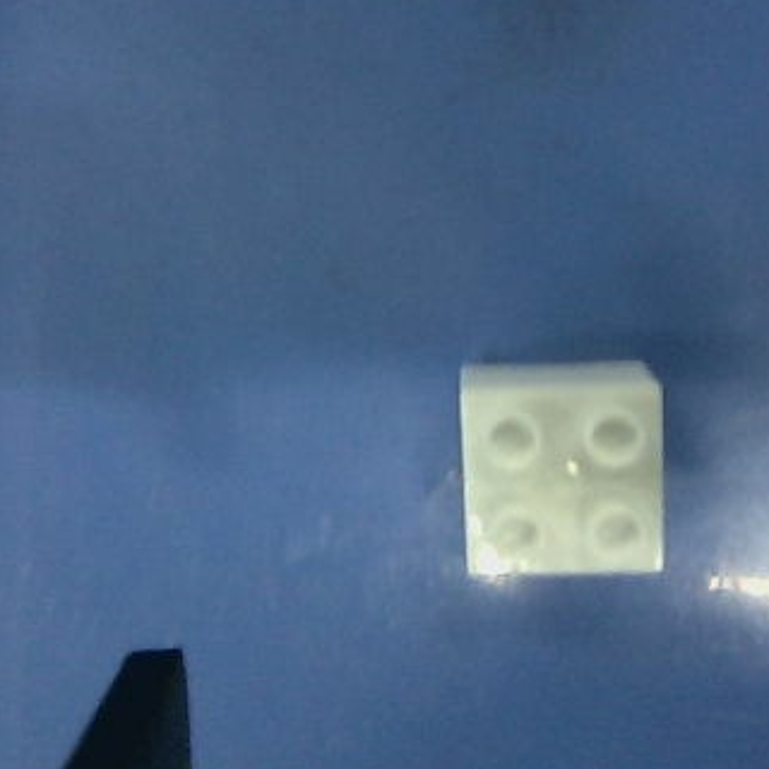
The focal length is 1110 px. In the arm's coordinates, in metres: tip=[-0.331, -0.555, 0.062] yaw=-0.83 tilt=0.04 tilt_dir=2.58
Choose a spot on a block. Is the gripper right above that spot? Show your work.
Block: at (561, 438)
Spot straight below the gripper: (523, 551)
Gap right in the picture ≈ 0.008 m
Gap up in the picture ≈ 0.020 m
Picture right, in the arm's axes = (cos(yaw), sin(yaw)) = (cos(-0.83), sin(-0.83)) = (0.675, -0.738)
Picture up, in the arm's axes = (-sin(yaw), cos(yaw)) = (0.738, 0.675)
Move = gap right × picture right + gap up × picture up = 0.008 × (0.675, -0.738) + 0.020 × (0.738, 0.675) = (0.020, 0.008) m
Goal = tip + move = (-0.331, -0.555) + (0.020, 0.008) = (-0.311, -0.547) m
Length of the move = √(0.020² + 0.008²) = 0.022 m
Lined up (within 0.02 m)? 0.022 ≥ 0.02, so no
